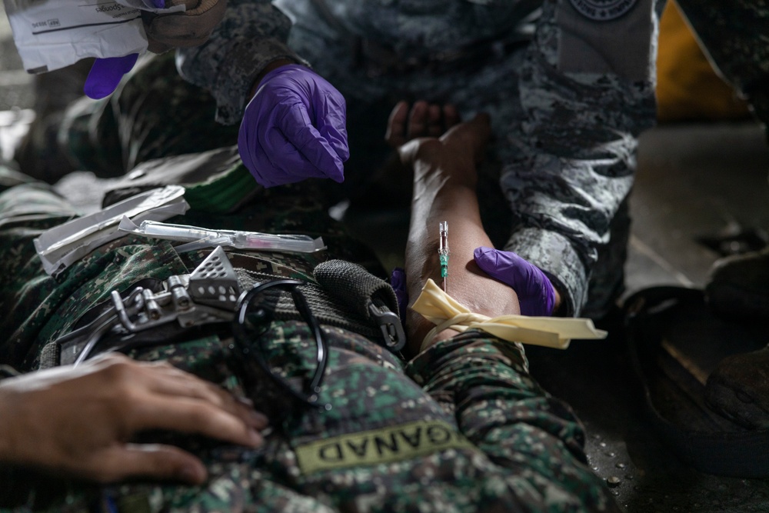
[request] Straight-line distance, the white sterile package located at (104, 227) to the metal clip located at (388, 327), in m? A rough figure will do. Return JSON.
[reply] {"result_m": 0.26}
[request] Camera-to-spot at pixel (209, 2) range, in m? A rough figure will do. Return JSON.
[reply] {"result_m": 0.91}
[request] What is the true 3D distance from the purple nitrile glove located at (294, 128) to the catheter needle located at (444, 251), in m? A rough figure will do. Return JSON.
[reply] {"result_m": 0.15}
[request] How far off is the spot at pixel (341, 361) from whoever took this picture, in m? A rough figure will do. Return JSON.
[reply] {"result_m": 0.71}
[request] Range to the catheter needle, in m? A rough figure will do. Return JSON.
[reply] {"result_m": 0.85}
[request] I'm checking: the iv catheter wrapper located at (223, 238) further than 2 m from the camera? Return JSON.
[reply] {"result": false}
[request] what is distance of the white sterile package located at (104, 227) to the camera
In m, please. A rough figure will do. Return JSON.
[reply] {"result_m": 0.85}
